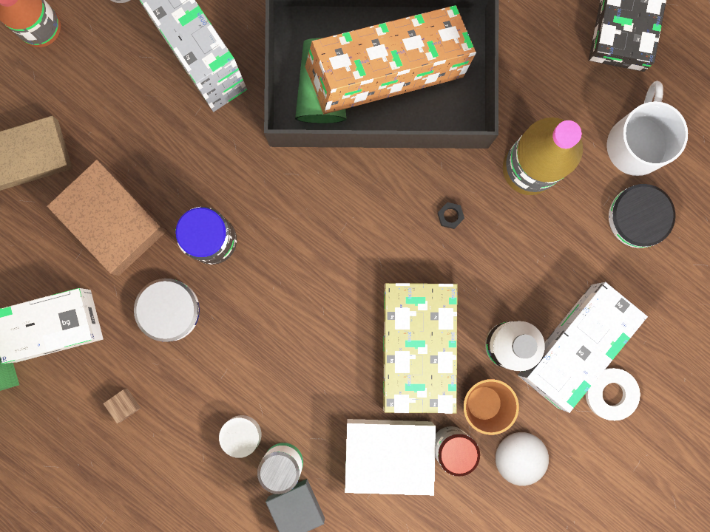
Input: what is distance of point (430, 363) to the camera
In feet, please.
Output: 5.4 feet.
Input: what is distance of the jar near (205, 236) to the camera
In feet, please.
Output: 5.2 feet.
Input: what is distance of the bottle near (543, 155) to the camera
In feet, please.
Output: 5.0 feet.
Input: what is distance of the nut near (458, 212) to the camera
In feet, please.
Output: 5.6 feet.
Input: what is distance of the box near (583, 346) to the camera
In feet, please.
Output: 5.3 feet.
